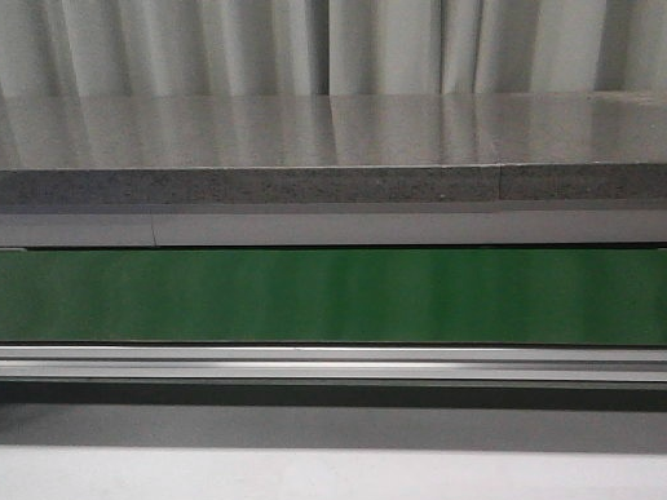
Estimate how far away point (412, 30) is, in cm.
117.6
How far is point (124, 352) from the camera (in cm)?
37.2
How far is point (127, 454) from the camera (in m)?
0.38
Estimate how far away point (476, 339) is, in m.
0.36
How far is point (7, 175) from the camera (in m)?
0.67
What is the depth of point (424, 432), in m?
0.39
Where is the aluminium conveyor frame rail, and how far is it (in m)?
(4, 363), 0.376 m
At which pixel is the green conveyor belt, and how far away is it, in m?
(559, 297), 0.404 m
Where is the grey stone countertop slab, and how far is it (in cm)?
(248, 150), 131.3 cm
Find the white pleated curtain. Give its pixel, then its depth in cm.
(36, 49), 126.1 cm
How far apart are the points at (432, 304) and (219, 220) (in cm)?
37.2
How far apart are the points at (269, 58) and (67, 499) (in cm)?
112.4
